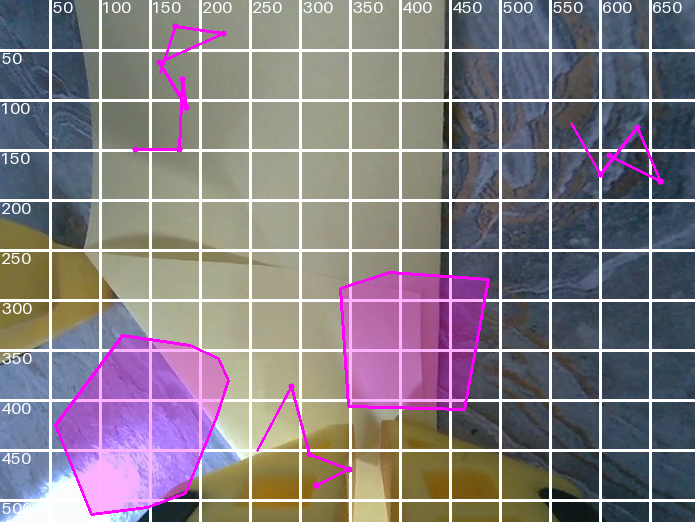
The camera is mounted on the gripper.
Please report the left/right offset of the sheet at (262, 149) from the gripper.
For the sheet at (262, 149): 2.2 centimetres left.
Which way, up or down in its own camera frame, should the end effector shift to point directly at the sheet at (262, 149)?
That's a move up.
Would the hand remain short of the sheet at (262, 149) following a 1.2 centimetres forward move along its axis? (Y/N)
Y.
